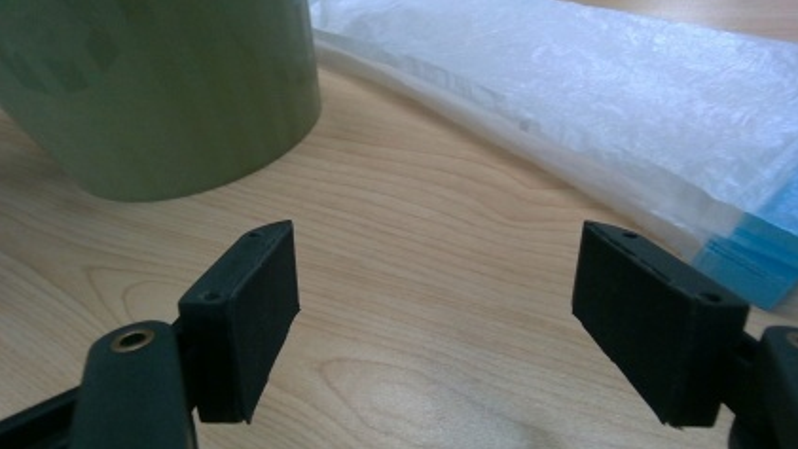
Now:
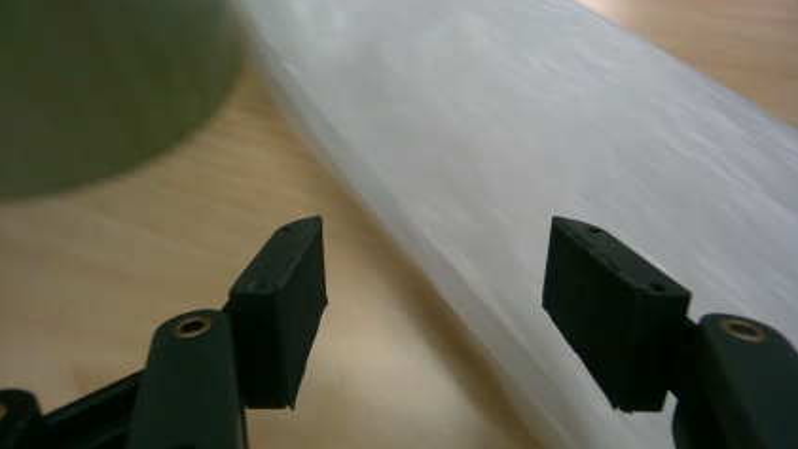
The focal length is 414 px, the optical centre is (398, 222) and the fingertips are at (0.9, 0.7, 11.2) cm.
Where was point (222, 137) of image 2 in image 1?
[309, 155]
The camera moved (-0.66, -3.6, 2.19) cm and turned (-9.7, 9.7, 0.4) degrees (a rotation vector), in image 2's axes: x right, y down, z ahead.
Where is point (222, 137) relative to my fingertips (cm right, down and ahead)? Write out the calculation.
Match in image 1: (309, 155)
Lens distortion: small
Corrected for the turn = (309, 155) rotated by (9.7, -9.7, -0.4) degrees = (225, 75)
Parallax in y = 75 - 137 = -62 px
Pixels from centre = 75 - 222 = -147 px
Depth = (focal length × move down - pixels from centre × move ahead) / parallax = (414 × (-3.6) - (-147) × 2.19) / (-62) = (-1490.4 - (-321.93)) / (-62) = -1168.47 / (-62) = 18.8 cm
Right of the camera = (x - centre x) × depth / focal length = (222 - 398) × 18.8 / 414 = -8.0 cm
Down from the camera = (y - centre y) × depth / focal length = (137 - 222) × 18.8 / 414 = -3.9 cm
Offset = (right, down, depth) - fingertips = (-8.0, -3.9, 18.8) - (0.9, 0.7, 11.2) = (-8.9, -4.6, 7.6) cm
Between the fingers? no
